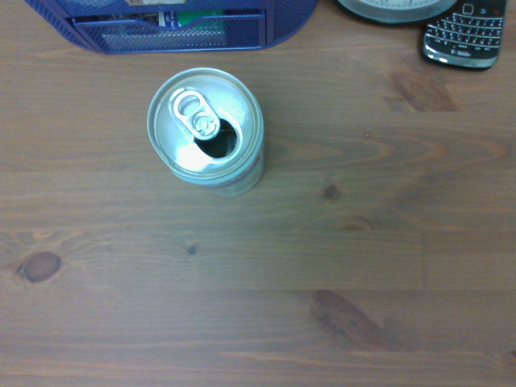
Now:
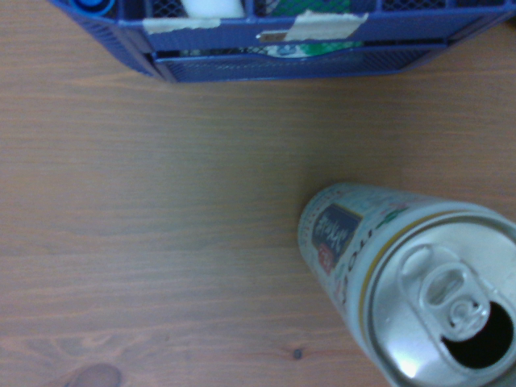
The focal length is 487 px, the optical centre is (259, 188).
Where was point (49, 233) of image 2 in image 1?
[14, 156]
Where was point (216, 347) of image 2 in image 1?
[131, 243]
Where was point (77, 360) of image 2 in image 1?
[29, 249]
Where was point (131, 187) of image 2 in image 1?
[73, 125]
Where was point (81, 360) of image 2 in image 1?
[31, 249]
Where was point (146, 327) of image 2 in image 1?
[80, 227]
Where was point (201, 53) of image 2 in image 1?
[104, 18]
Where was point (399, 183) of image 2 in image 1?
[266, 126]
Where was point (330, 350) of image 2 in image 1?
[215, 248]
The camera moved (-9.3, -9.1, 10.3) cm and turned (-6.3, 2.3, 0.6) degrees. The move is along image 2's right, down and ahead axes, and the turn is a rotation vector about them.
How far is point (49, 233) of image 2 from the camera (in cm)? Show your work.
Same point in image 1: (14, 156)
Lens distortion: small
With the camera's turn undone = (14, 156) rotated by (6.3, -2.3, -0.6) degrees = (-15, 103)
Shift in y = 103 - 233 = -130 px
Pixels from centre = 103 - 188 = -85 px
Depth = (focal length · move down - pixels from centre · move ahead) / shift = (487 · (-9.1) - (-85) · 10.3) / (-130) = (-4431.7 - (-875.5)) / (-130) = -3556.2 / (-130) = 27.4 cm
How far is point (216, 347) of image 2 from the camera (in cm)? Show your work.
Same point in image 1: (131, 243)
Lens distortion: small
With the camera's turn undone = (131, 243) rotated by (6.3, -2.3, -0.6) degrees = (111, 191)
Shift in y = 191 - 347 = -156 px
Pixels from centre = 191 - 188 = 3 px
Depth = (focal length · move down - pixels from centre · move ahead) / shift = (487 · (-9.1) - 3 · 10.3) / (-156) = (-4431.7 - 30.9) / (-156) = -4462.6 / (-156) = 28.6 cm
